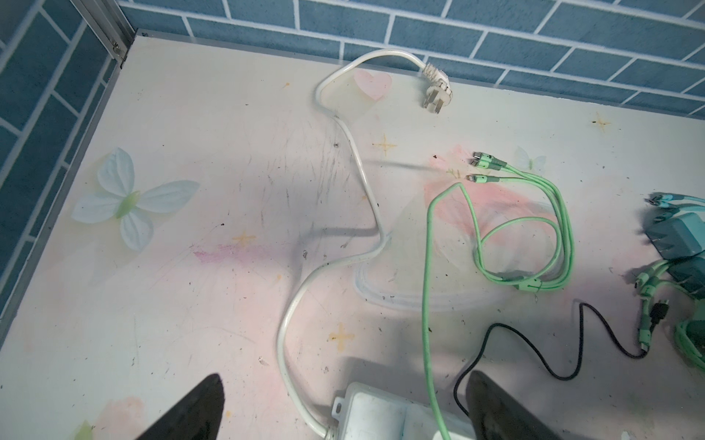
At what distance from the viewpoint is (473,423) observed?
8.7 cm

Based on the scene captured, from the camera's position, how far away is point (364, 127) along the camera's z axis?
31.6 centimetres

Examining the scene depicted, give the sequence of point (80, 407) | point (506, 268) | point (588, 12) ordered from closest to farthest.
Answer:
point (80, 407)
point (506, 268)
point (588, 12)

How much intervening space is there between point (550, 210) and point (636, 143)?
0.634 ft

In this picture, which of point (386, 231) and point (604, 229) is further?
point (604, 229)

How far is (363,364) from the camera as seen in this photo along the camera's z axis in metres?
0.233

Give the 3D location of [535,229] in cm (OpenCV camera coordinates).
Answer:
(23.1, -1.2, 29.4)

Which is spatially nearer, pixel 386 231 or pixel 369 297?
pixel 369 297

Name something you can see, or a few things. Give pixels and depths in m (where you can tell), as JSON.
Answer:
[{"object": "power strip", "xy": [381, 413], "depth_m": 0.215}, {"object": "teal adapters", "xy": [675, 235]}]

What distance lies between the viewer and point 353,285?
25.4 centimetres

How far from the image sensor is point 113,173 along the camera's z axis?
26.7 cm

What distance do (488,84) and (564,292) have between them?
30.3 centimetres

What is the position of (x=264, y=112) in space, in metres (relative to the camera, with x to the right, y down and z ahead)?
(-0.099, -0.150, 0.309)

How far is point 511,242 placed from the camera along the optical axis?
286mm

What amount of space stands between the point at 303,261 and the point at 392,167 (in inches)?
5.99

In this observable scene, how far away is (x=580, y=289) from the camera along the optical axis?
27.7 cm

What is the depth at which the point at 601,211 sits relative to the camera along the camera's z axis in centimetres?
31.2

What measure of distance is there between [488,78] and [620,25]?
0.140 metres
